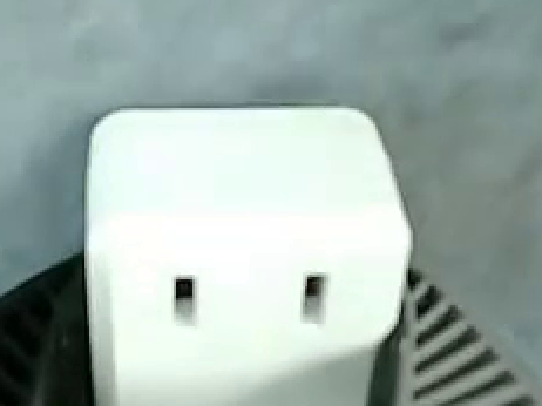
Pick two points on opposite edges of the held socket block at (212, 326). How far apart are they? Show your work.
Real span ≈ 3.1 cm
Opposite edges: (87, 326), (397, 326)
Span in pixels = 397 − 87 = 310 px
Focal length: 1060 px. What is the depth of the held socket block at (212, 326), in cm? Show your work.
Depth = focal length × real span ÷ span in pixels = 1060 × 3.1 ÷ 310 = 10.6 cm
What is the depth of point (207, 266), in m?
0.101
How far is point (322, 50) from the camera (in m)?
0.114
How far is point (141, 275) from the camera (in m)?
0.102
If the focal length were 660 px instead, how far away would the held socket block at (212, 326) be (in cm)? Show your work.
Depth = focal length × real span ÷ span in pixels = 660 × 3.1 ÷ 310 = 6.6 cm
